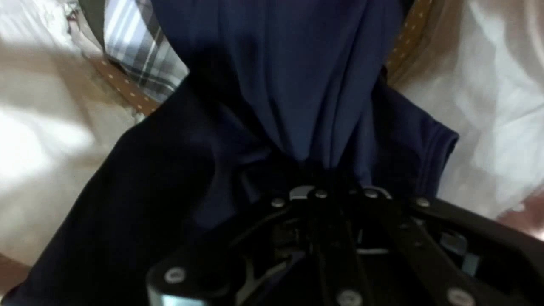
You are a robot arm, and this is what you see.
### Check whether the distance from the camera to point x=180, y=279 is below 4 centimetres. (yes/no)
No

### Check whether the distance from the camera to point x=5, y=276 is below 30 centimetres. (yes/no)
Yes

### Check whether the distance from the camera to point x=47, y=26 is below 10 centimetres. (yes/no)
No

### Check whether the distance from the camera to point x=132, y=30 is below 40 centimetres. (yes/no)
Yes

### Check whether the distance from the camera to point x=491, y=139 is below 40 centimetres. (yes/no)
Yes

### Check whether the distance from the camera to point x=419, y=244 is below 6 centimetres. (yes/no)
No

